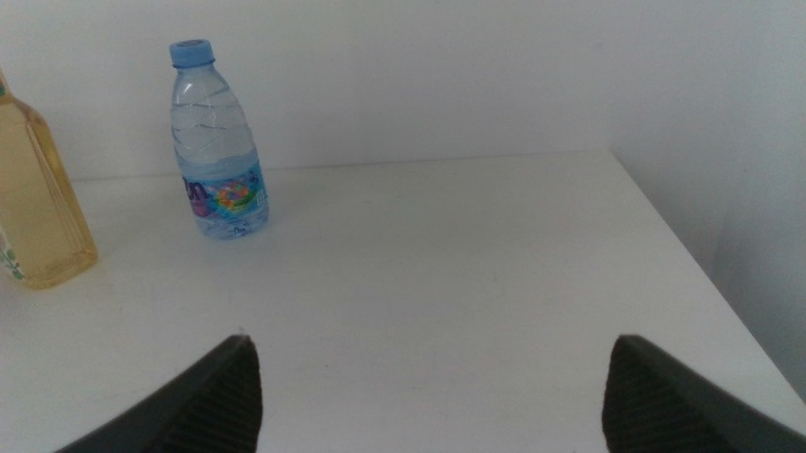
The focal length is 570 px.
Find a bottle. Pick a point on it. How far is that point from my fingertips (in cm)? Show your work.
Where the fingertips would meet: pixel (430, 382), depth ≈ 11.9 cm
Bottle: pixel (214, 144), depth ≈ 47.6 cm
Forward = object depth - fingertip depth = 47.6 - 11.9 = 35.7 cm
Right of the fingertips ≈ -15.8 cm
Down from the fingertips ≈ -10.3 cm
Total distance = sqrt(forward^2 + right^2 + down^2) = sqrt(35.7^2 + (-15.8)^2 + (-10.3)^2) = 40.4 cm
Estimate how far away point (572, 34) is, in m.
0.580
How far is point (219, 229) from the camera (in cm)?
51.0
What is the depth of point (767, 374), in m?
0.334
